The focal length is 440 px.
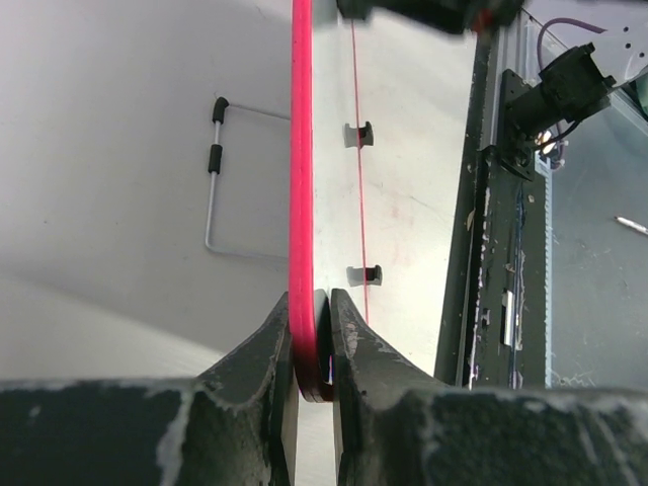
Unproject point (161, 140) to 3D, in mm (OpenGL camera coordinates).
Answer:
(-141, 89, -377)

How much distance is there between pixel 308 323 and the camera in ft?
0.342

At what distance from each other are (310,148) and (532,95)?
616mm

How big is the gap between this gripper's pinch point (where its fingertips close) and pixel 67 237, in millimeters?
250

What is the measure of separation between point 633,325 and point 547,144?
0.988ft

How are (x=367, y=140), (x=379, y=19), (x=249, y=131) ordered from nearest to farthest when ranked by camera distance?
(x=249, y=131) → (x=367, y=140) → (x=379, y=19)

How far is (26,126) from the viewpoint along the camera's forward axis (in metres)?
0.327

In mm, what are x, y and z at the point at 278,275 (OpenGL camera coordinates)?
(-40, -29, -390)

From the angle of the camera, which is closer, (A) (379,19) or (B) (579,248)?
(A) (379,19)

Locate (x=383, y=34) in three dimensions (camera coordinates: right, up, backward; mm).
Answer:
(79, 277, -581)

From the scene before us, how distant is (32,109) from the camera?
0.332 m

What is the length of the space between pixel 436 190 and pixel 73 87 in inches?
15.46

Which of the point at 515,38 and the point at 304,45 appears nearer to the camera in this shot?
the point at 304,45

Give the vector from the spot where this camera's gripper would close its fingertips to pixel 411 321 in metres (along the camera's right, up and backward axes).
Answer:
(0.093, -0.062, -0.302)

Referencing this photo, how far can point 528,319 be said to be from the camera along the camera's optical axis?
53.6 cm

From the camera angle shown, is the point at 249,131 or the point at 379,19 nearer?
the point at 249,131

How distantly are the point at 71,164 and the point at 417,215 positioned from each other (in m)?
0.348

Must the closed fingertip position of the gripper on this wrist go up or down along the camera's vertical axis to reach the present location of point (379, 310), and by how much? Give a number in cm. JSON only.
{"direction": "down", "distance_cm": 4.8}

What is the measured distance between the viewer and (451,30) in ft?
0.877

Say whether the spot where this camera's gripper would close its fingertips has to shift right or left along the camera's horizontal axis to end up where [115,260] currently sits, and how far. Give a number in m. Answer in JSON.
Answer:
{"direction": "left", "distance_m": 0.154}

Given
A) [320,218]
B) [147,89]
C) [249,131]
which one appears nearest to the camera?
[320,218]

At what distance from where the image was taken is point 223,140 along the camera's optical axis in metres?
0.406

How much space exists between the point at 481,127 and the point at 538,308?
26.6 cm

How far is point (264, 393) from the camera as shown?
0.228ft

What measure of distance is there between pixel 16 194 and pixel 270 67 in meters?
0.273

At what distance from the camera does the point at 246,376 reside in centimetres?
7.8

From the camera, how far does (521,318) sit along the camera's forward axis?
1.742ft
